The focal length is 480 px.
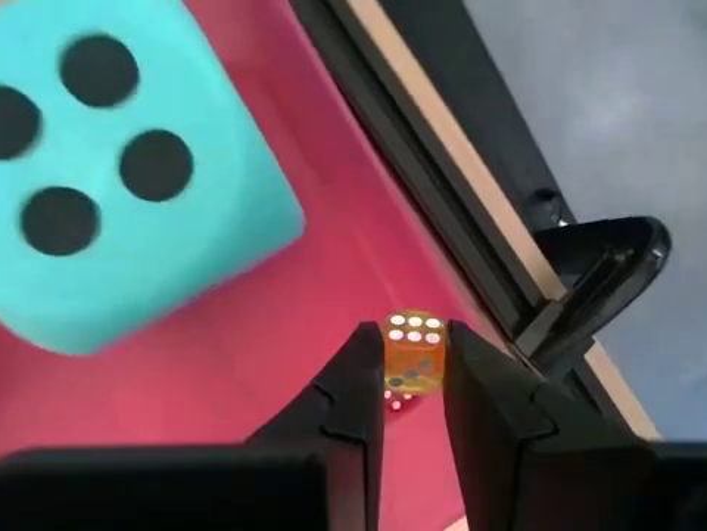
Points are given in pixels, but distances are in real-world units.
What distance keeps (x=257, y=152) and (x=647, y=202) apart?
1.280 metres

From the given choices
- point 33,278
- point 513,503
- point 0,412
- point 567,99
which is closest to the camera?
point 513,503

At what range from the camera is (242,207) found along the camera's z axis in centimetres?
11.5

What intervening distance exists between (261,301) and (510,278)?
0.101 meters

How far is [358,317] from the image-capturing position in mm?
198

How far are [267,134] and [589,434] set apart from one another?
0.165 metres

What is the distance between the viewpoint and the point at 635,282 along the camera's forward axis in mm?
174

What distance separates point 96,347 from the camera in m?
0.120

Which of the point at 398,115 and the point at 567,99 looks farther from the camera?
the point at 567,99

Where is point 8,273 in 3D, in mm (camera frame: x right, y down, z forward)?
(-78, 2, 110)

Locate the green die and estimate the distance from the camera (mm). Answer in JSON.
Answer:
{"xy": [80, 164], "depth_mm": 112}

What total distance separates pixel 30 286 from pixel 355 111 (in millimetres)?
128

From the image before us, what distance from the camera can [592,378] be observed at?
7.65 inches

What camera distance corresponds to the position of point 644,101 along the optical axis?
3.741 feet

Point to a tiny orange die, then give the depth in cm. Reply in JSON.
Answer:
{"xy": [416, 354], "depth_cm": 10.2}

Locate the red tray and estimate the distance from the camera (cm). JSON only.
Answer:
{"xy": [345, 251], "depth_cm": 19.7}

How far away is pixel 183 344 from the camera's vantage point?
191 millimetres

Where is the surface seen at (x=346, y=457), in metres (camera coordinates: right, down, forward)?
(-0.001, 0.020, 0.051)

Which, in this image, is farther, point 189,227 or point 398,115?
point 398,115

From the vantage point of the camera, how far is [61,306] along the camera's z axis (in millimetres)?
112
